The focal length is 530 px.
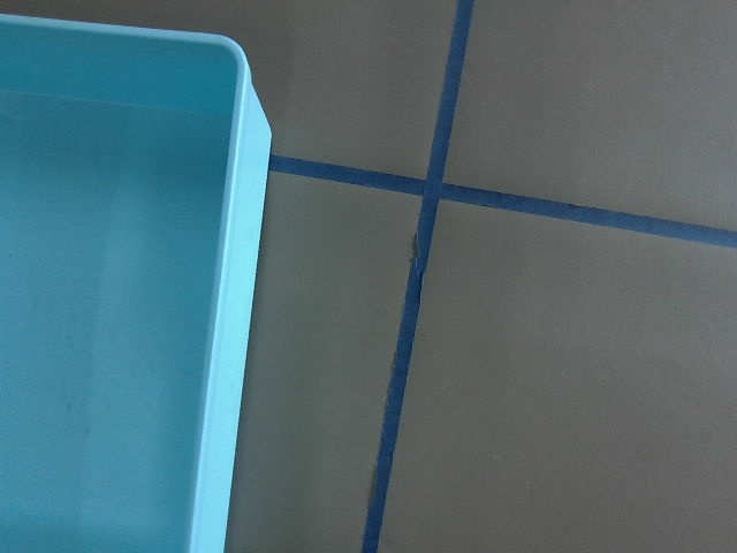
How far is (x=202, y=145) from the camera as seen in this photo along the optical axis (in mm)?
337

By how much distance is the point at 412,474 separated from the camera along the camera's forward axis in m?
0.341

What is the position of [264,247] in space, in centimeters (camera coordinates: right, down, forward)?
(-6.7, -1.8, 33.9)

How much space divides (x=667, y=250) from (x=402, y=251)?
16.6 cm

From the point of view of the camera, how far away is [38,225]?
0.340 meters

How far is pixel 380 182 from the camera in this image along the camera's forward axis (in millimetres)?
338

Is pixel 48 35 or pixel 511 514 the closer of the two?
pixel 48 35

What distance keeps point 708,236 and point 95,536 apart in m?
0.436

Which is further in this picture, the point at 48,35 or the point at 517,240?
the point at 517,240

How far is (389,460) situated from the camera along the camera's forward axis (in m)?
0.341

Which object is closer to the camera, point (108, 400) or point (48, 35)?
point (48, 35)

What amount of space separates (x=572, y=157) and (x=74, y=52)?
11.36 inches

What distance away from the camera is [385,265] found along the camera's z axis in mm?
339

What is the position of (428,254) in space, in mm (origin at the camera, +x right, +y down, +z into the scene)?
(37, -13, 338)

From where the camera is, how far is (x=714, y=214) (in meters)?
0.334

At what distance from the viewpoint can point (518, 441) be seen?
33.9 cm

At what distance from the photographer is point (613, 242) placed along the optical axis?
33.5 centimetres

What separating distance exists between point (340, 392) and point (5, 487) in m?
0.227

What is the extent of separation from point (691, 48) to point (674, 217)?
106 mm

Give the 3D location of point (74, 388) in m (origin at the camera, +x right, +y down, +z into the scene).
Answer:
(-0.190, 0.073, 0.341)

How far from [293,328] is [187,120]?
0.148 meters
